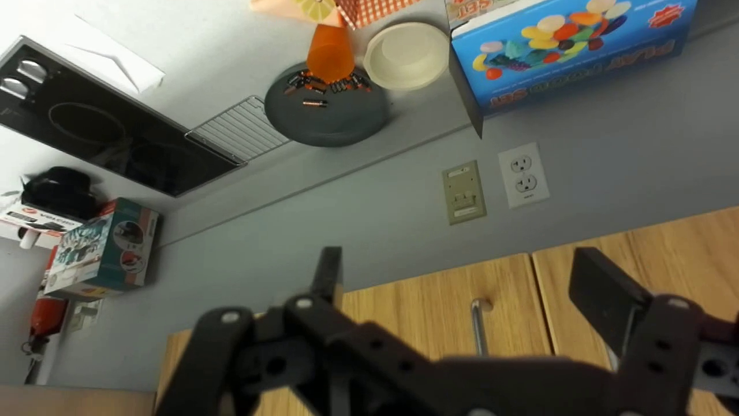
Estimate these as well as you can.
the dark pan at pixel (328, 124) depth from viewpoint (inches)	37.3
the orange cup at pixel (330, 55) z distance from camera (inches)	27.2
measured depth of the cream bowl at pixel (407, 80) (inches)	32.3
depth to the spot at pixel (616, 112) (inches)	27.1
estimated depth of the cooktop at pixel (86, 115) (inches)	36.2
